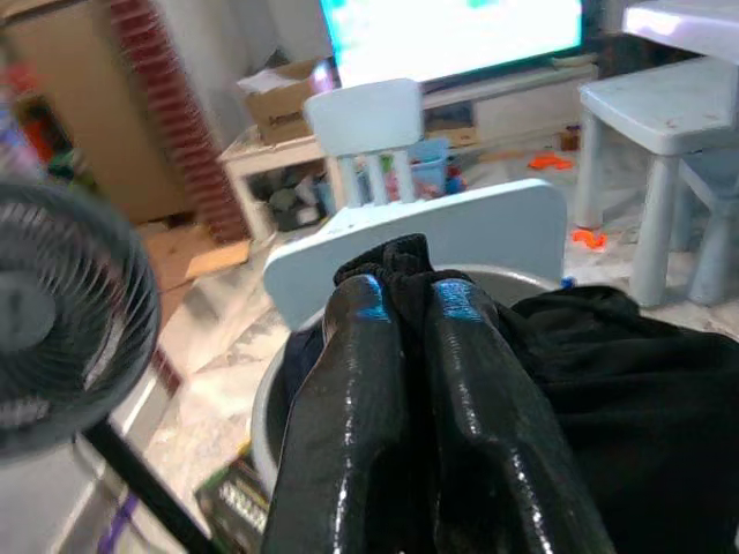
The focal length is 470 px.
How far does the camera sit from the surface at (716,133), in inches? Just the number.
39.7
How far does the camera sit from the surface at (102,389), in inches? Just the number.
19.4
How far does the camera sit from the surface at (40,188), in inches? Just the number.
18.3
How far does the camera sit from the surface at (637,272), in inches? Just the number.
48.8
